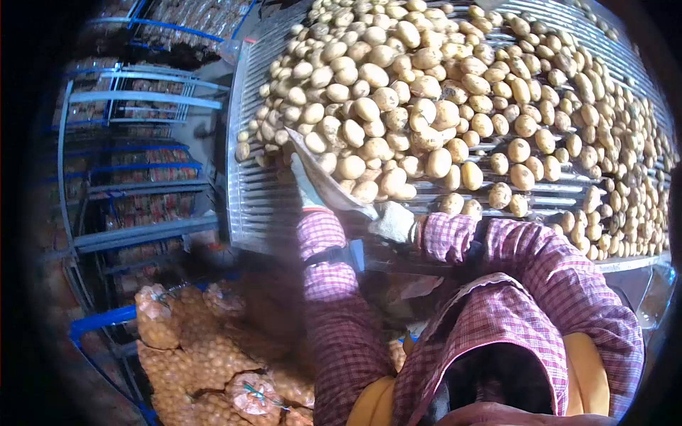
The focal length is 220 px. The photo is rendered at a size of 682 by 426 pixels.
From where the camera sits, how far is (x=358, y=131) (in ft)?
1.406

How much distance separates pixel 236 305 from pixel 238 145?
32.15 inches

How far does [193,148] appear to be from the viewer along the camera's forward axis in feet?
7.886

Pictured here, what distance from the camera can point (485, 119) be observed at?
382 mm

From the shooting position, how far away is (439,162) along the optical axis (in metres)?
0.415

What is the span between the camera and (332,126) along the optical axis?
445 millimetres

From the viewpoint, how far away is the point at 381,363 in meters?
0.269

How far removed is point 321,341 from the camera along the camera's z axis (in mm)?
289

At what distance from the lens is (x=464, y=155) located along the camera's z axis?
1.367 feet

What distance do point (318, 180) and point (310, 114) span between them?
18.7 cm

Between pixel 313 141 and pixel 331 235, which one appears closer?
pixel 331 235

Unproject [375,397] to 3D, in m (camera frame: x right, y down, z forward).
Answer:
(0.025, 0.205, 0.186)

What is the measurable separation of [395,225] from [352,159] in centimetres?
17.9

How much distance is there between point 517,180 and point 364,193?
0.338 metres

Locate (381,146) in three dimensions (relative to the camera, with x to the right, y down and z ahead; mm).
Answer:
(60, -151, 440)

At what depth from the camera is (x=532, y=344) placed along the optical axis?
105 mm

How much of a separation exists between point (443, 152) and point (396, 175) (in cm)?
11.6

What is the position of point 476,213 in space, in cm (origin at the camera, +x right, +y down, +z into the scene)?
(26.4, -1.0, 41.5)

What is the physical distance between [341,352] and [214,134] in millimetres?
3046
